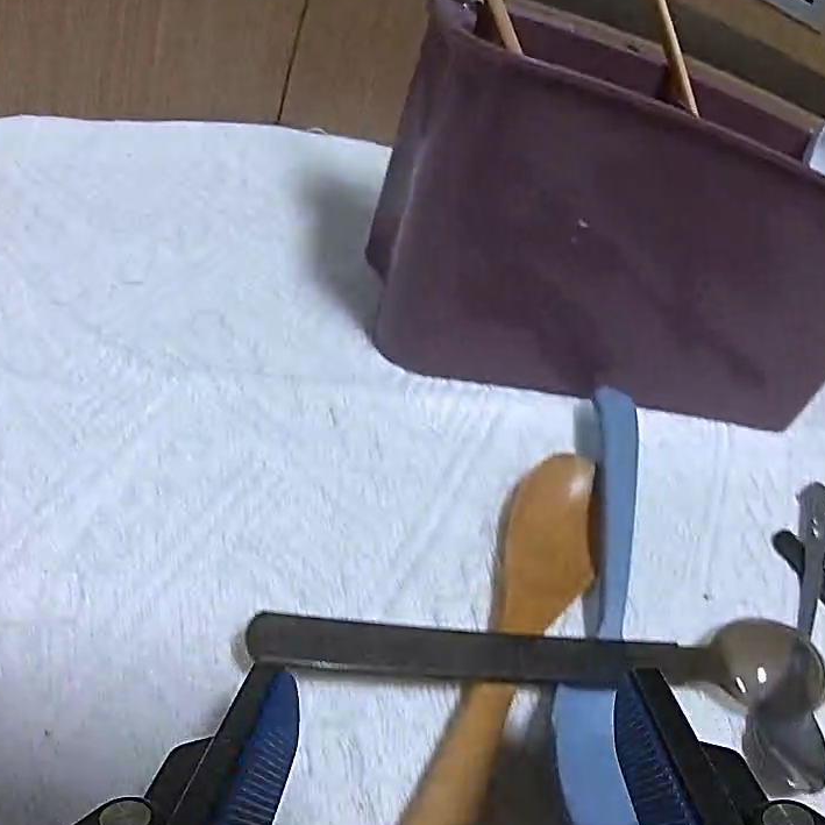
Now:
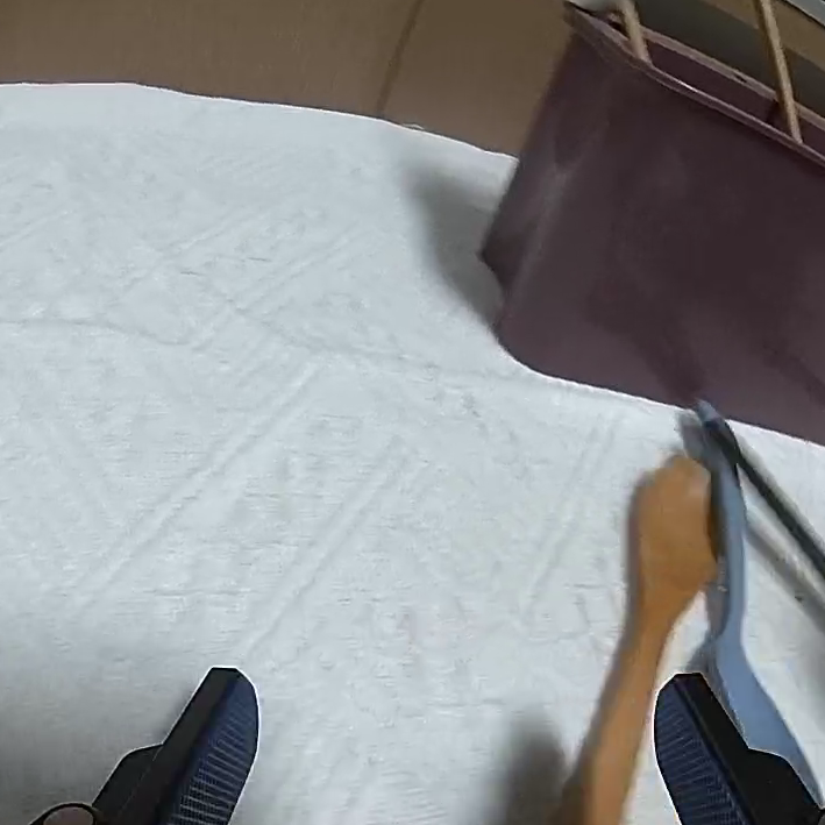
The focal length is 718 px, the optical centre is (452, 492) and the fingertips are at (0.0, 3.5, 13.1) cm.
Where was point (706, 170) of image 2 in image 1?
[583, 149]
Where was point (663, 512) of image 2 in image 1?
[537, 515]
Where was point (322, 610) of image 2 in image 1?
[157, 636]
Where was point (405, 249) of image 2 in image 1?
[283, 257]
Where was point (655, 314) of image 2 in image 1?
[546, 303]
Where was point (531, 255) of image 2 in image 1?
[396, 253]
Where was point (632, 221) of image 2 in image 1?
[506, 210]
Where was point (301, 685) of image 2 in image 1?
[130, 715]
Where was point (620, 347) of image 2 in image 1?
[509, 340]
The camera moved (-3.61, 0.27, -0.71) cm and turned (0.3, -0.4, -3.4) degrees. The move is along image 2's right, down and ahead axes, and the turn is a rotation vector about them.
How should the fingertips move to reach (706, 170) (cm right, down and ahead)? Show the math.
Match in image 1: (583, 149)
Lens distortion: too large to triangulate
Depth by eye ≈ 17.4 cm
Right of the camera ≈ 7.0 cm
Down from the camera ≈ -8.8 cm
From the fingertips = (right, down, depth) - fingertips = (7.0, -8.8, 17.4) - (0.0, 3.5, 13.1) = (7.0, -12.3, 4.3) cm
Between the fingers? no
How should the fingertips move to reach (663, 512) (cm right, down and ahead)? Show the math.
Match in image 1: (537, 515)
Lens distortion: small
With the camera's turn undone = (537, 515) rotated by (-0.3, 0.4, 3.4) degrees = (540, 524)
Disparity in x = 540 - 663 = -123 px
Pixels from centre = 540 - 452 = 88 px
Depth = (focal length · move right - pixels from centre · move ahead) / disparity = (718 · (-3.61) - 88 · (-0.71)) / (-123) = (-2591.98 - (-62.48)) / (-123) = -2529.5 / (-123) = 20.6 cm
Right of the camera ≈ 6.3 cm
Down from the camera ≈ 0.6 cm
From the fingertips = (right, down, depth) - fingertips = (6.3, 0.6, 20.6) - (0.0, 3.5, 13.1) = (6.3, -2.9, 7.5) cm
Between the fingers? no
